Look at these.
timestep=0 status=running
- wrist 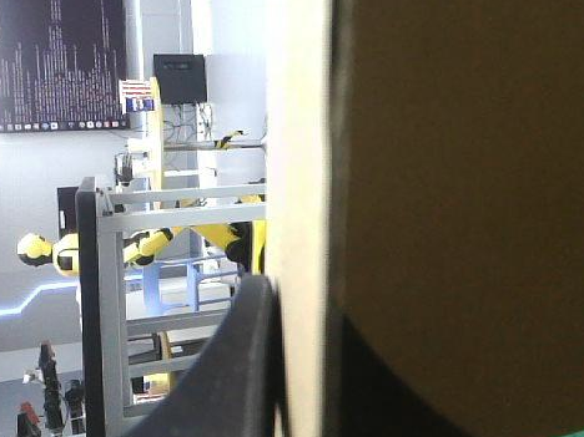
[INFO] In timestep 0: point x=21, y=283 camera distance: 655 cm
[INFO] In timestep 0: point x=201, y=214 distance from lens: 198 cm
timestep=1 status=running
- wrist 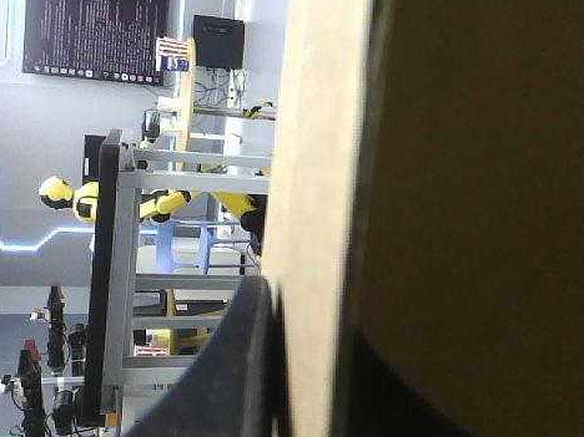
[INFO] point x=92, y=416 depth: 208 cm
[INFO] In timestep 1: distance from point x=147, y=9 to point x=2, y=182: 237 cm
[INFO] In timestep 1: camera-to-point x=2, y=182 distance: 643 cm
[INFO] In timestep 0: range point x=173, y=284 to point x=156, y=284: 23 cm
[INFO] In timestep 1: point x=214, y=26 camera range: 618 cm
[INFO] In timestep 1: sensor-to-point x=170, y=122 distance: 509 cm
